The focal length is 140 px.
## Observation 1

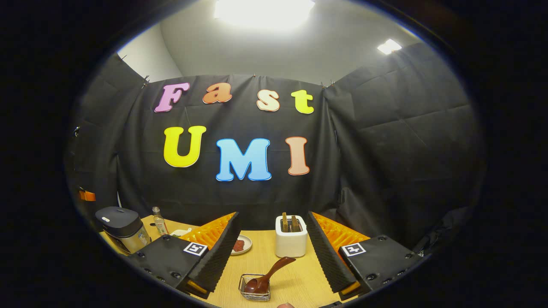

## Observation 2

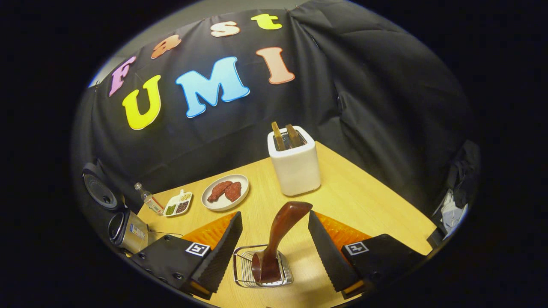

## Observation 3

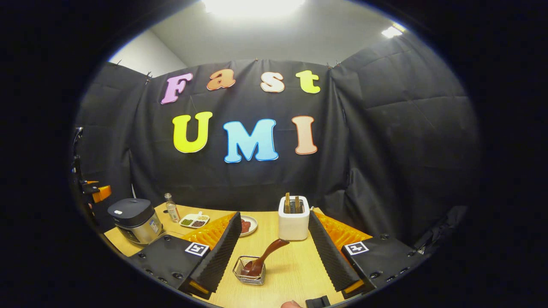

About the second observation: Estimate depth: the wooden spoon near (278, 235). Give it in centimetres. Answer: approx. 12.6 cm
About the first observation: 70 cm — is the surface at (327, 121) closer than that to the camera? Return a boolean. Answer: false
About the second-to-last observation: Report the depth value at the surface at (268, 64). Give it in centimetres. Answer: approx. 63.1 cm
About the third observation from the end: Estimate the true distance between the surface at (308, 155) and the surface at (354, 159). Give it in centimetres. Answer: approx. 35.4 cm
